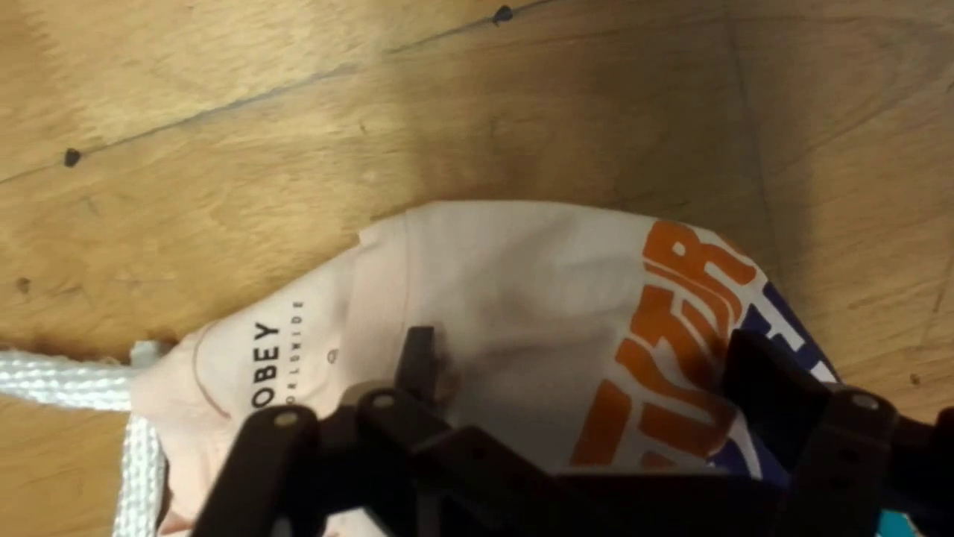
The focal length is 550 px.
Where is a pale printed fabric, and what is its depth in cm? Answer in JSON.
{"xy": [584, 303], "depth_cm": 15.5}
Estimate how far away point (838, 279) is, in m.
0.195
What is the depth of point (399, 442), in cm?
10.1
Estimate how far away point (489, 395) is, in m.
0.148
